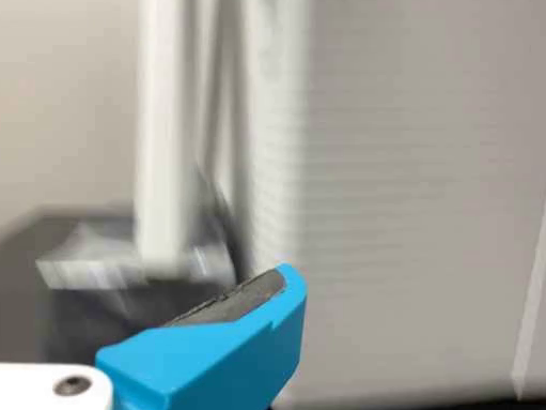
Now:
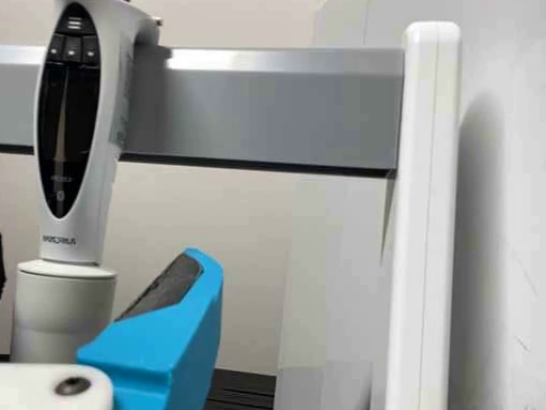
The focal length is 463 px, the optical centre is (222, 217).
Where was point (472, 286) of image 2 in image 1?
out of view
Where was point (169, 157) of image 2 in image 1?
out of view
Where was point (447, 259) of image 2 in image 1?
out of view
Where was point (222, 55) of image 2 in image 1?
out of view
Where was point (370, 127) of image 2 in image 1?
out of view
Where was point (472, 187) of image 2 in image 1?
out of view
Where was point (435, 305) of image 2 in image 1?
out of view
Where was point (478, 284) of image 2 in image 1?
out of view
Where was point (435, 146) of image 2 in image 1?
out of view
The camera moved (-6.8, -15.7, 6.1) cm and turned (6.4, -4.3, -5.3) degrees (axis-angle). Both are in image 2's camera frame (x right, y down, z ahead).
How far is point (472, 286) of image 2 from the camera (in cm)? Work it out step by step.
Same point in image 1: out of view, so can't triangulate
Depth ≈ 19.6 cm
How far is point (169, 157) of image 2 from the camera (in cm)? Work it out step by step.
Same point in image 1: out of view, so can't triangulate
Depth ≈ 20.1 cm
